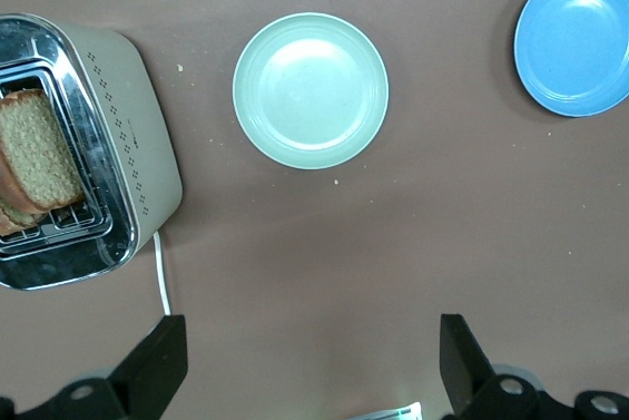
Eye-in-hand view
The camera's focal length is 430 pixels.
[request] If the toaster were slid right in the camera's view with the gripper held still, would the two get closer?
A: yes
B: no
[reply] A: yes
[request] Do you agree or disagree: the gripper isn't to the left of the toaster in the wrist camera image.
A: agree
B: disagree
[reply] A: agree
